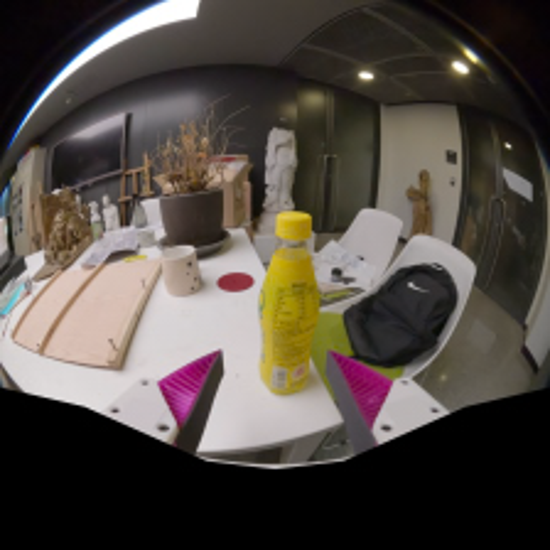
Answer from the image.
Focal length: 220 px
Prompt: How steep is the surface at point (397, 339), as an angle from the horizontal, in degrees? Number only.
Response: 43

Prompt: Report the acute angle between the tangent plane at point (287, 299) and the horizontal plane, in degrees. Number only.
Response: 74

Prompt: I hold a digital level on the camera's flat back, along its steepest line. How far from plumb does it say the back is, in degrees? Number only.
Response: 27

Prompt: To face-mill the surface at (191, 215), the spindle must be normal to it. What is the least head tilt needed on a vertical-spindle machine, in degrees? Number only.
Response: 86

